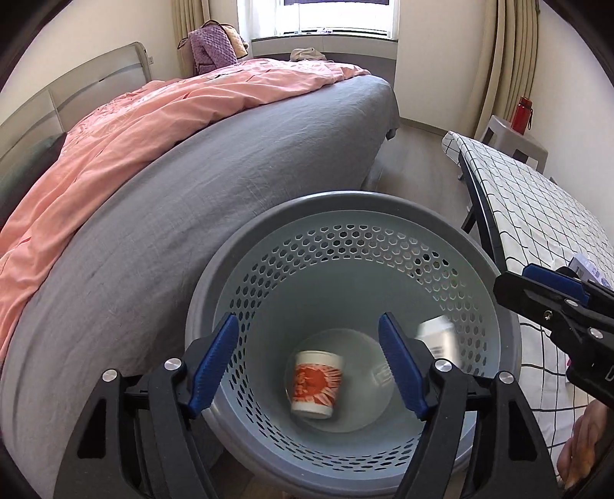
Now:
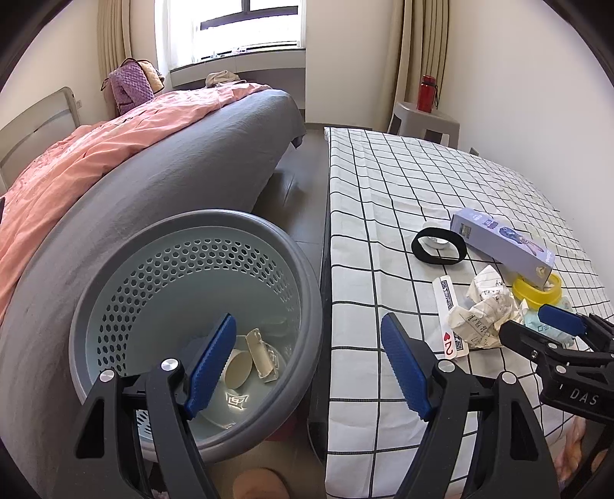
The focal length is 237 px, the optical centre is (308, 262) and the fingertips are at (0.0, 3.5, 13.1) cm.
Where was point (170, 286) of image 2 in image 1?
[307, 270]
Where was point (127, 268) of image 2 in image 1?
[270, 242]
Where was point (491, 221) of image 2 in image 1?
[595, 270]
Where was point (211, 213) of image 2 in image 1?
[383, 197]
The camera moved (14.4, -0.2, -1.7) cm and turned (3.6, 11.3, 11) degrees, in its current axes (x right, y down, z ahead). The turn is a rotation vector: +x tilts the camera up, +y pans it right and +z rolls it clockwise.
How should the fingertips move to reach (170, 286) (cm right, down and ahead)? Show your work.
Match in image 1: (307, 270)
Lens distortion: too large to triangulate
Depth: about 29.5 cm
Right of the camera: about -19.5 cm
Down from the camera: about 3.5 cm
From the fingertips = (right, down, depth) - fingertips = (-19.5, 3.5, 29.5) - (0.0, 3.5, 13.1) = (-19.5, 0.0, 16.4) cm
Between the fingers? no
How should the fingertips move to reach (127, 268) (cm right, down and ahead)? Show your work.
Match in image 1: (270, 242)
Lens distortion: too large to triangulate
Depth: about 23.1 cm
Right of the camera: about -22.5 cm
Down from the camera: about 0.8 cm
From the fingertips = (right, down, depth) - fingertips = (-22.5, 0.8, 23.1) - (0.0, 3.5, 13.1) = (-22.5, -2.7, 10.0) cm
Between the fingers? no
